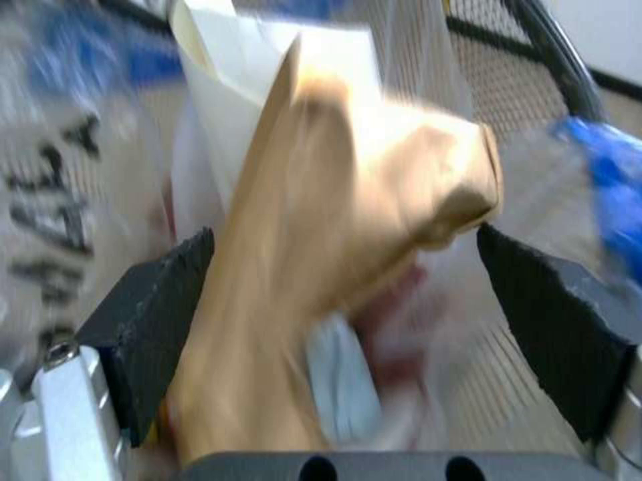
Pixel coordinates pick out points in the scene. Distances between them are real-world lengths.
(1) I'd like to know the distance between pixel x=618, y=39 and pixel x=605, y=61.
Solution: Roughly 0.07 metres.
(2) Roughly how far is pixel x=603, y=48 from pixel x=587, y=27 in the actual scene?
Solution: ~0.10 metres
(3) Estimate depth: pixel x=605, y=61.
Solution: About 1.42 metres from the camera.
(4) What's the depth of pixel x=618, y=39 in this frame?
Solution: 1.38 metres or so.
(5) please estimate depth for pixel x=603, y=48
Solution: Around 1.41 metres.
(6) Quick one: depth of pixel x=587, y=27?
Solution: It's about 1.40 metres away.
